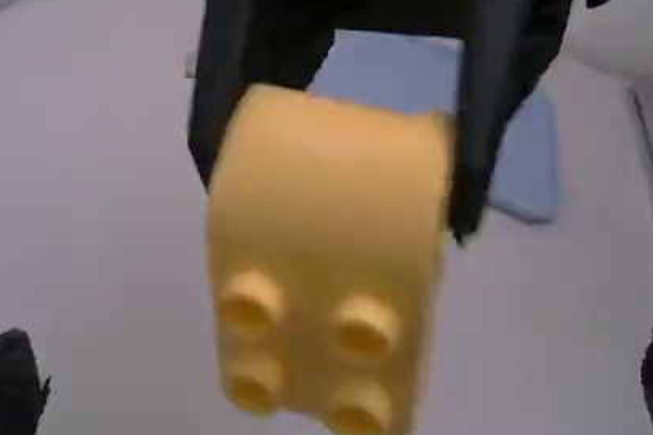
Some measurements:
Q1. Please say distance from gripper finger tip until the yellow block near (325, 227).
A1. About 29 millimeters

